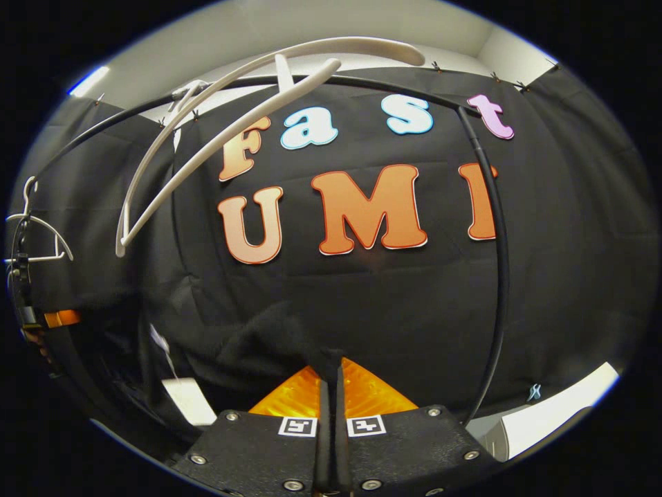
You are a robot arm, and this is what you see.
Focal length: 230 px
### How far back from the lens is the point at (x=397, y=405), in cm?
I'd say 7.3 centimeters.

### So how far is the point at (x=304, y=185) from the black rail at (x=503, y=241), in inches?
Approximately 27.9 inches.

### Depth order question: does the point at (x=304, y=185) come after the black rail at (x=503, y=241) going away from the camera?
Yes.

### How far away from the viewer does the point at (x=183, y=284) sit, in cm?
I'd say 91.0 centimeters.

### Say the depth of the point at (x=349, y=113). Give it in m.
0.799 meters, roughly.

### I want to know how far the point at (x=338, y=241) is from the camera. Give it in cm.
Estimated at 76.3 centimeters.

